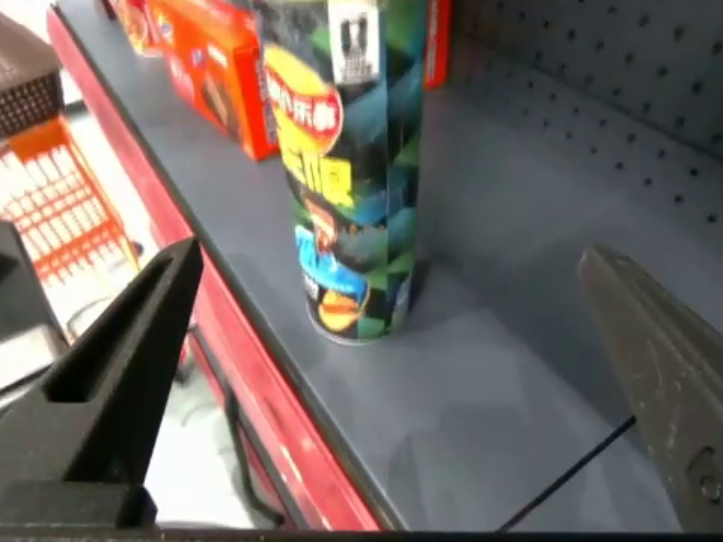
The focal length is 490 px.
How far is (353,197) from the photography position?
22.0cm

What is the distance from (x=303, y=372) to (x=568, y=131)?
0.968 feet

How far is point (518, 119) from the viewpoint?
445 millimetres

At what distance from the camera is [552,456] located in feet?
0.874

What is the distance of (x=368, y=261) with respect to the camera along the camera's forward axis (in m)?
0.254

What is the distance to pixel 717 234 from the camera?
0.359m

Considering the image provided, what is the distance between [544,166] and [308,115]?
284 mm

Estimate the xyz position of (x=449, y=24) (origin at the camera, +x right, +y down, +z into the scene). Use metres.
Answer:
(0.083, -0.234, 0.466)

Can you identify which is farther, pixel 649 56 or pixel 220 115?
pixel 220 115

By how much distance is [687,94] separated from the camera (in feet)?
1.082

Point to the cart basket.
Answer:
(15, 179)

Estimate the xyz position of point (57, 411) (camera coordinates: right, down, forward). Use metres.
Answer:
(-0.045, 0.021, 0.073)

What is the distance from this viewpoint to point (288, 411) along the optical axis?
30.4 centimetres

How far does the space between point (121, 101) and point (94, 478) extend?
0.550 meters

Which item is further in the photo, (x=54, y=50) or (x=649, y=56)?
(x=54, y=50)

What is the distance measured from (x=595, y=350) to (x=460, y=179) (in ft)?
0.570

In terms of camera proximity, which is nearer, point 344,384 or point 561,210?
point 344,384

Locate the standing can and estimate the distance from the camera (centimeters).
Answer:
[354, 166], 20.7 centimeters

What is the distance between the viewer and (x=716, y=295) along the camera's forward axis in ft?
1.104
